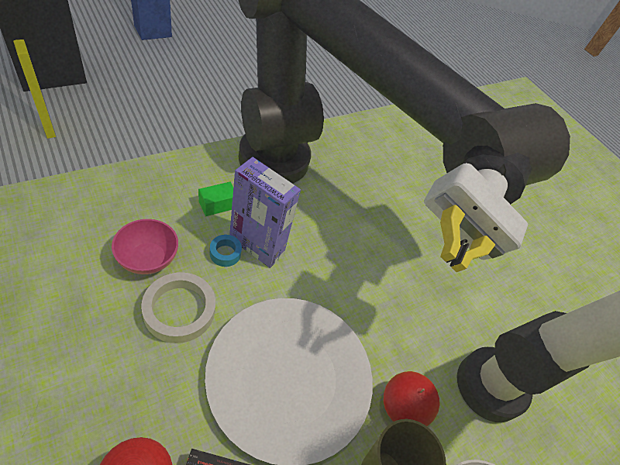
Measured point to point, the plate located at x=288, y=382 and the block located at x=216, y=198 are 32.6 centimeters apart.
Weighing the spot at pixel x=482, y=374 against the spot at pixel x=242, y=447 for camera distance, the nearer is the spot at pixel x=242, y=447.
The bowl located at x=145, y=246 is at a depth of 73.0 centimeters.
The image puts the block located at x=216, y=198 at a depth of 77.4 centimeters.
The distance between the lens and the plate located at x=288, y=382 is 64.3 centimeters.
The 3D distance between the bowl located at x=145, y=246 and the spot at pixel x=482, y=374 comes to 55.3 centimeters.
A straight line from the spot at pixel x=333, y=350 to the spot at pixel x=492, y=407 would be 23.7 centimeters long.
